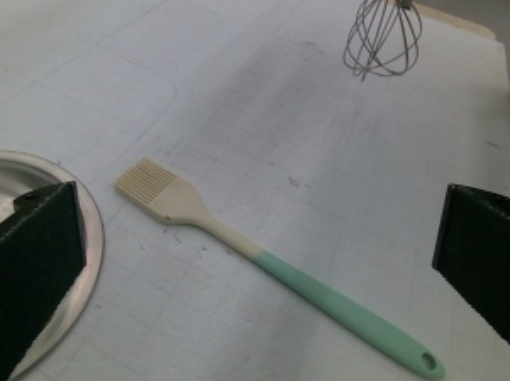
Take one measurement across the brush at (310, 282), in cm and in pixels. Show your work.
Physical size ≈ 19.7 cm
Edges: (126, 173), (436, 357)
Size in the image = √((436 − 126)² + (357 − 173)²) = 360 px
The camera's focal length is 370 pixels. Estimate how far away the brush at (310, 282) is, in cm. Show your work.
Depth = focal length × physical size ÷ size in the image = 370 × 19.7 ÷ 360 = 20.2 cm
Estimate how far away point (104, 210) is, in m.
0.22
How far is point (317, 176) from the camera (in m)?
0.26
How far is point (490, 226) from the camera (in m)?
0.07
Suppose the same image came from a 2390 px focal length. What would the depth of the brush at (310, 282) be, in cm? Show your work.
Depth = focal length × physical size ÷ size in the image = 2390 × 19.7 ÷ 360 = 130.8 cm
